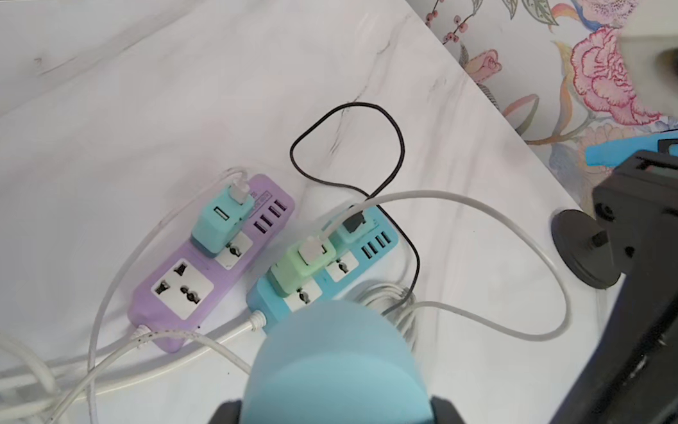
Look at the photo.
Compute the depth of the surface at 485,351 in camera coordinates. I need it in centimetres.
46.3
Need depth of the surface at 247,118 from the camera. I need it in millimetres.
473
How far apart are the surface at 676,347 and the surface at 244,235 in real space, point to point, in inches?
12.0
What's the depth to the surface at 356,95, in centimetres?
57.5
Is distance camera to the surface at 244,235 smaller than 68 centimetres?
yep
